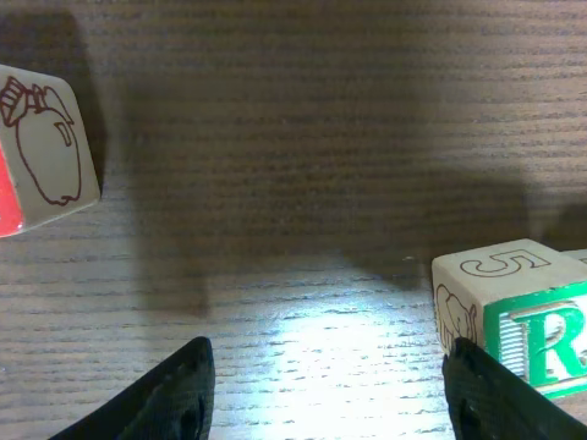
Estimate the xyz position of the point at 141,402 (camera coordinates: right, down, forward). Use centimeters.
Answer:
(-2.6, 3.1, 6.9)

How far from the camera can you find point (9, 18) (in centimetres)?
9.4

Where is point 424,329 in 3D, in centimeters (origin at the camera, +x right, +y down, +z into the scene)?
(3.9, 3.2, 11.4)

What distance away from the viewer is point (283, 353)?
0.11 metres

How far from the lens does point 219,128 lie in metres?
0.10

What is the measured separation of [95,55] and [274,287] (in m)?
0.07

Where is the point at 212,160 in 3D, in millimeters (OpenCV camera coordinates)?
(-20, -15, 102)

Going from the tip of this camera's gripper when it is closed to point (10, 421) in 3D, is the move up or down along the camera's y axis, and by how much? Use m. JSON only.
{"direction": "down", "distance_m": 0.022}

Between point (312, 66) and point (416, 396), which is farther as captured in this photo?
point (416, 396)

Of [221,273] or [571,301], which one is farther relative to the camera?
[221,273]

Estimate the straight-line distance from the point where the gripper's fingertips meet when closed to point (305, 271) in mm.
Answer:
24

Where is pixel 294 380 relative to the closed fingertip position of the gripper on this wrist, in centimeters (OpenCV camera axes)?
(-0.7, 1.3, 2.1)

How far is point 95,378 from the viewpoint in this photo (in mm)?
114

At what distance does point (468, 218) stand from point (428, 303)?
2.7cm

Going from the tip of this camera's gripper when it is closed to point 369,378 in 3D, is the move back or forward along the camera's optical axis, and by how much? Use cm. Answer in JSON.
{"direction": "forward", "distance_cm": 2.2}

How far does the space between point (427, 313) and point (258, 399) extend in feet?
0.18

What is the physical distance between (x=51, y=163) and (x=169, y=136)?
2.6 centimetres

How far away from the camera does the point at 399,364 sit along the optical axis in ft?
0.38

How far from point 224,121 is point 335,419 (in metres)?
0.09

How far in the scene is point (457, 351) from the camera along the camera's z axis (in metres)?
0.08

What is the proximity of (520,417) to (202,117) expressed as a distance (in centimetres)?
9.0

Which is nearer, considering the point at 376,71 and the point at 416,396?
the point at 376,71

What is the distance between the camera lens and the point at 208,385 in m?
0.10

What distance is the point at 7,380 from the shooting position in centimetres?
11.4

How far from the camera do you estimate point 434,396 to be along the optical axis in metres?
0.12
